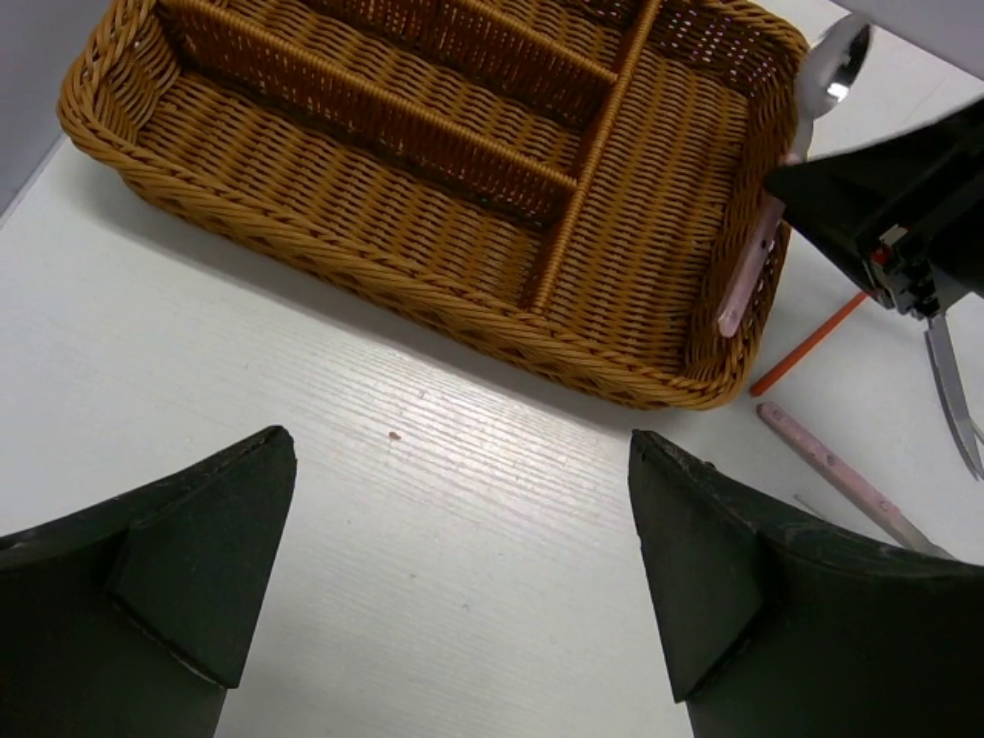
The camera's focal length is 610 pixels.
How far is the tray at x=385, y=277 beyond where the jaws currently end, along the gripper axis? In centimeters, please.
15.4 centimeters.

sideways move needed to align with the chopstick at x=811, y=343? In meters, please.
Right: 0.238 meters.

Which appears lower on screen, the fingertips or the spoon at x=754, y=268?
The fingertips.

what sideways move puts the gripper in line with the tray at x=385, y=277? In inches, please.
Left: 1.8 inches.

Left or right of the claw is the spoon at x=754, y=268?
Right.

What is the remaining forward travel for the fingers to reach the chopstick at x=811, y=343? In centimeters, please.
20.6 centimeters.

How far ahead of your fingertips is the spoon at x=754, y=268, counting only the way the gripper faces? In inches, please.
7.1 inches.

